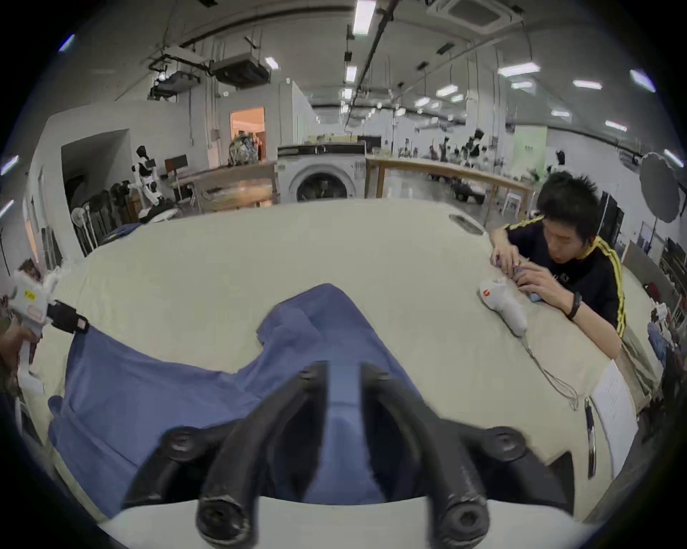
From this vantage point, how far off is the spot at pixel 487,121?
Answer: around 3.77 metres
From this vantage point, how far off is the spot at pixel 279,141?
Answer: around 4.99 metres
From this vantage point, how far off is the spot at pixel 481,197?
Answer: around 3.23 metres
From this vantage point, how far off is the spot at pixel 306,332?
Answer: around 0.26 metres
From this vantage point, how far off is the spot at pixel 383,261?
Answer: around 0.44 metres
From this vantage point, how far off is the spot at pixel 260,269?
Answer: around 0.42 metres
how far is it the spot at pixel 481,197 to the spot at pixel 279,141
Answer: around 5.50 metres
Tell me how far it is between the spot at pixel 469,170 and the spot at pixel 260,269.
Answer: around 1.59 metres
